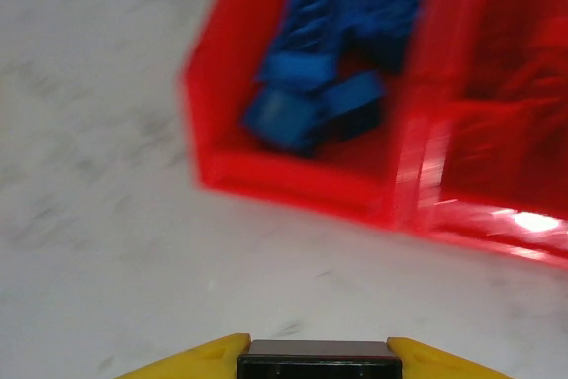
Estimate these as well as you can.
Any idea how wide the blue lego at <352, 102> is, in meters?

About 0.035 m

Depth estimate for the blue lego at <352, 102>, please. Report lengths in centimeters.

About 22.3 cm

